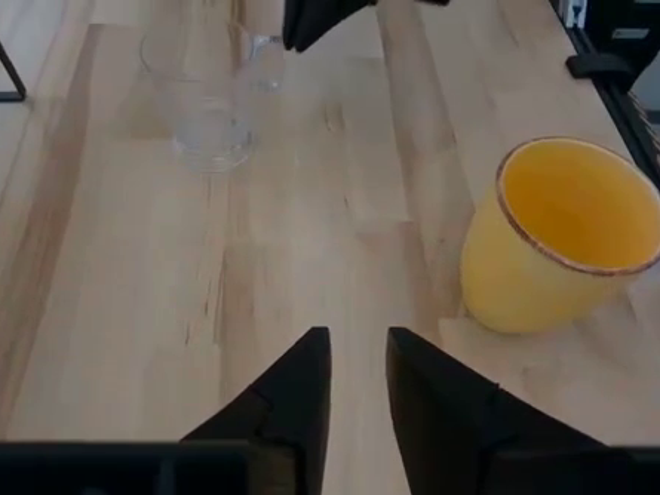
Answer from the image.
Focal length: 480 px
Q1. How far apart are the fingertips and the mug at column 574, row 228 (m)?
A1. 0.232

